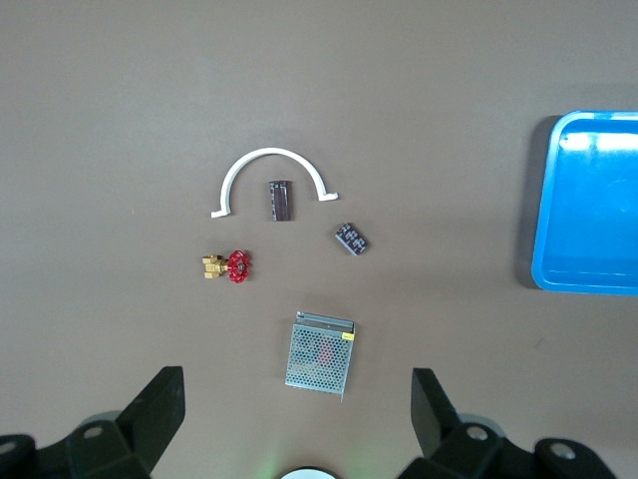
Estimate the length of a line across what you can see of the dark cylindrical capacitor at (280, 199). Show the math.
Physical size ≈ 6.1 cm
Edge pixels: (279, 181), (282, 221)
Size in the image = √((282 − 279)² + (221 − 181)²) = 40 px
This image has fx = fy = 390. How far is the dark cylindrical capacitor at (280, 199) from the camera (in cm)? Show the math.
Depth = focal length × physical size ÷ size in the image = 390 × 6.1 ÷ 40 = 59.5 cm
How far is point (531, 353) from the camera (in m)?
0.632
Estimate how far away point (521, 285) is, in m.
0.613
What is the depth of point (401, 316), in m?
0.638
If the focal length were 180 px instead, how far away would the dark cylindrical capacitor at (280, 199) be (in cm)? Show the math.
Depth = focal length × physical size ÷ size in the image = 180 × 6.1 ÷ 40 = 27.4 cm
